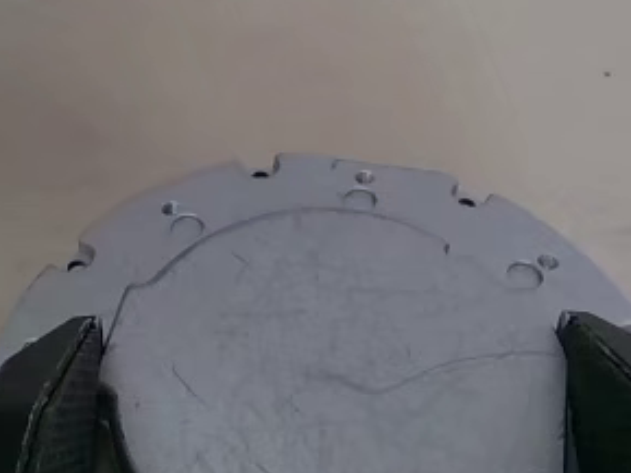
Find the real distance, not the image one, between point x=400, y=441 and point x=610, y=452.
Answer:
2 centimeters
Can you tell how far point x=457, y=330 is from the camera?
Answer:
10 centimeters
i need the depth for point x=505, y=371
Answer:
10 centimeters
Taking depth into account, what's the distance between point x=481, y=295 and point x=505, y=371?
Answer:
1 centimeter
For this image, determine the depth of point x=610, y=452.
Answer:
9 centimeters
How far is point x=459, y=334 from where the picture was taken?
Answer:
10 centimeters
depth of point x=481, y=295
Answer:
11 centimeters
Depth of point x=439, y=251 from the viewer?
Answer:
11 centimeters
